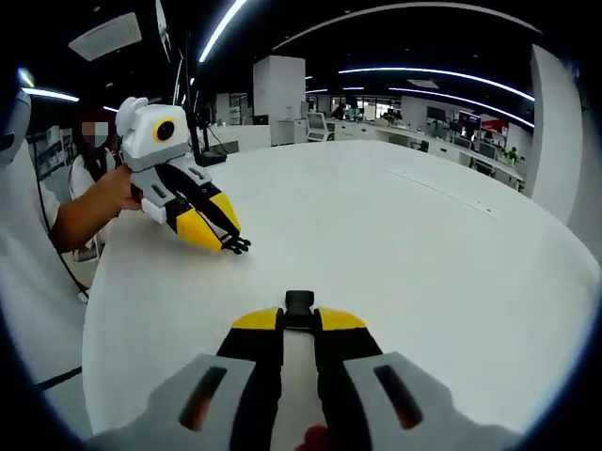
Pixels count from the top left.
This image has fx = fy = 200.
Q: what is distance between the white worktop at (395, 244) and pixel (366, 244)
A: 0.034 meters
Q: depth of the white worktop at (395, 244)
A: 0.193 meters
Q: How far is it from pixel (301, 112) over to pixel (445, 178)?
A: 4.077 meters
Q: Compare the depth of pixel (445, 178) and pixel (301, 112); which is closer to the camera?
A: pixel (445, 178)
Q: Check whether pixel (252, 126) lies at a greater depth than pixel (366, 244).
A: yes
Q: How much is the distance from pixel (289, 60) to pixel (282, 64)?
A: 0.221 meters
Q: Need depth of pixel (282, 64) from the camera.
A: 3.711 meters
